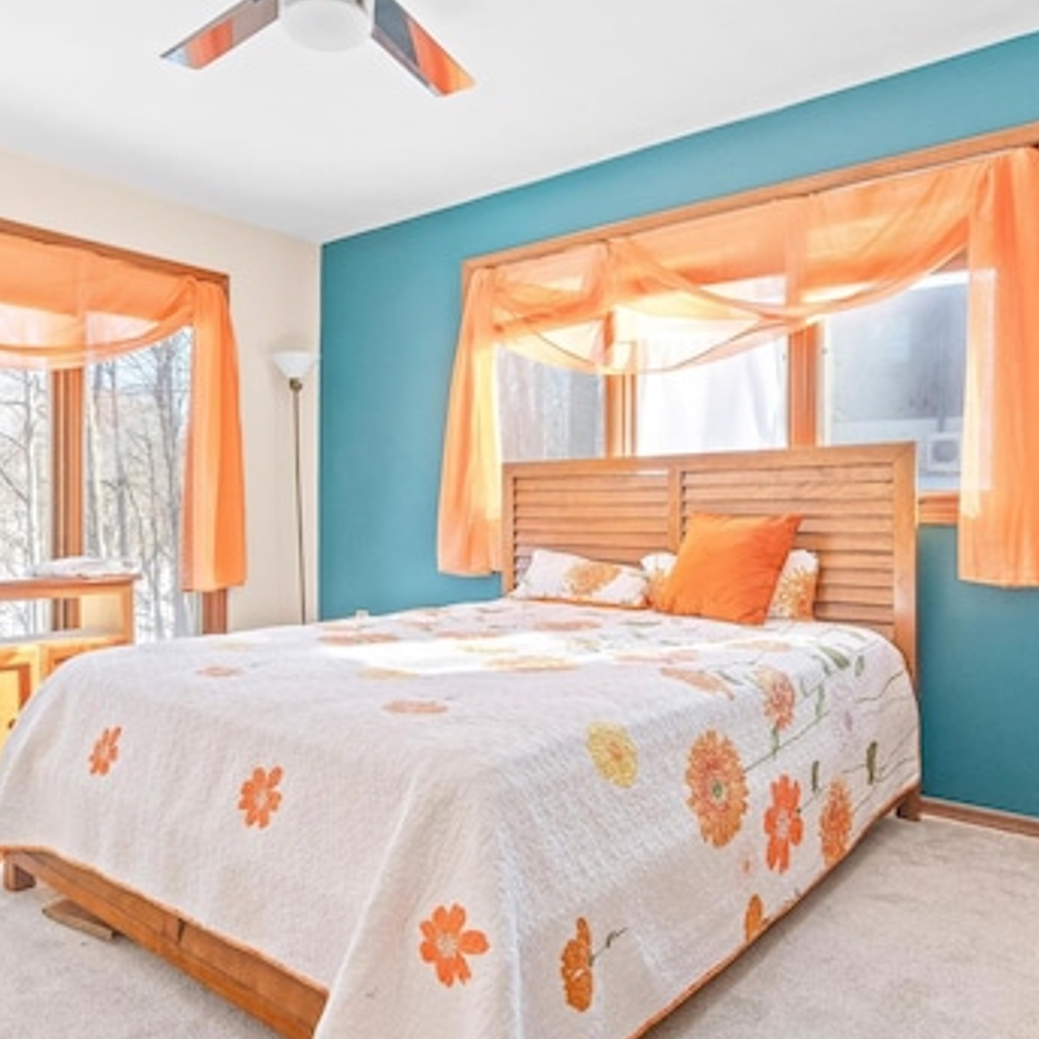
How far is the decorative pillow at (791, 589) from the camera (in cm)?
292.3
